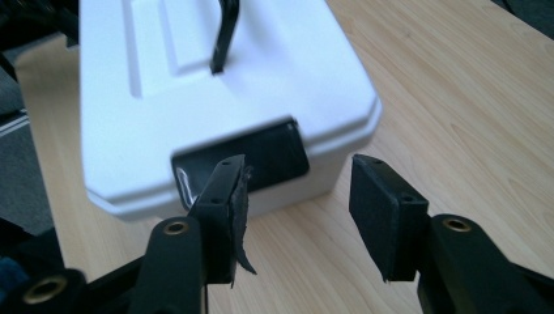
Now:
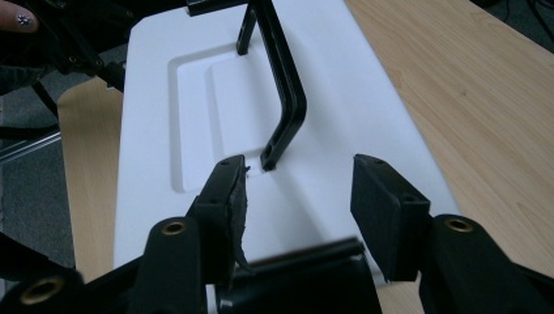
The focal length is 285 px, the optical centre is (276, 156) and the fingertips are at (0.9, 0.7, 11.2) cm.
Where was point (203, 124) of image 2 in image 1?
[159, 47]
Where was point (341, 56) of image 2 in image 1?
out of view
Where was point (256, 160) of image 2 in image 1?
[207, 70]
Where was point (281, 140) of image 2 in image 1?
[223, 38]
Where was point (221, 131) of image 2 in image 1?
[174, 47]
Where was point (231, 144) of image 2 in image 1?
[184, 57]
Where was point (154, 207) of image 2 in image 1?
[118, 112]
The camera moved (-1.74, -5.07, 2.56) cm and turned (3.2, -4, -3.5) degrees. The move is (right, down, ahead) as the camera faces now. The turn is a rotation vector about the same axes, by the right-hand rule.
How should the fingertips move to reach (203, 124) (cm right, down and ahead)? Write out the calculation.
In image 1: (159, 47)
Lens distortion: small
With the camera's turn undone = (159, 47) rotated by (-3.2, 4, 3.5) degrees = (190, 61)
Disparity in y = 61 - 124 = -63 px
Pixels from centre = 61 - 156 = -95 px
Depth = (focal length × move down - pixels from centre × move ahead) / disparity = (285 × (-5.07) - (-95) × 2.56) / (-63) = (-1444.95 - (-243.2)) / (-63) = -1201.75 / (-63) = 19.1 cm
Right of the camera = (x - centre x) × depth / focal length = (203 - 276) × 19.1 / 285 = -4.9 cm
Down from the camera = (y - centre y) × depth / focal length = (124 - 156) × 19.1 / 285 = -2.1 cm
From the fingertips = (right, down, depth) - fingertips = (-4.9, -2.1, 19.1) - (0.9, 0.7, 11.2) = (-5.8, -2.8, 7.9) cm
Would closing now pinch that exact spot? no
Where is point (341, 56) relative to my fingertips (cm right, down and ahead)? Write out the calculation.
In image 1: out of view, so can't triangulate
Estimated depth ≈ 19.2 cm
Right of the camera = (x - centre x) × depth / focal length = (341 - 276) × 19.2 / 285 = 4.4 cm
Down from the camera = (y - centre y) × depth / focal length = (56 - 156) × 19.2 / 285 = -6.7 cm
From the fingertips = (right, down, depth) - fingertips = (4.4, -6.7, 19.2) - (0.9, 0.7, 11.2) = (3.5, -7.4, 8.0) cm
Would closing now pinch that exact spot? no
